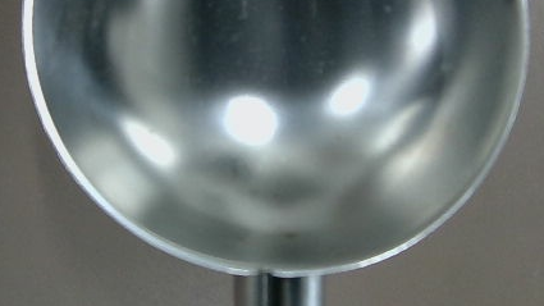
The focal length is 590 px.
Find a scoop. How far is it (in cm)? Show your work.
Pixel: (274, 19)
Edge pixels: (33, 93), (520, 93)
Apparent size = 520 − 33 = 487 px
Actual size ≈ 12.7 cm
Depth = focal length × actual size ÷ apparent size = 590 × 12.7 ÷ 487 = 15.4 cm
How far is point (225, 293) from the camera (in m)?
0.205
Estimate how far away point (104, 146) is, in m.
0.132
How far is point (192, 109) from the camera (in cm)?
13.9
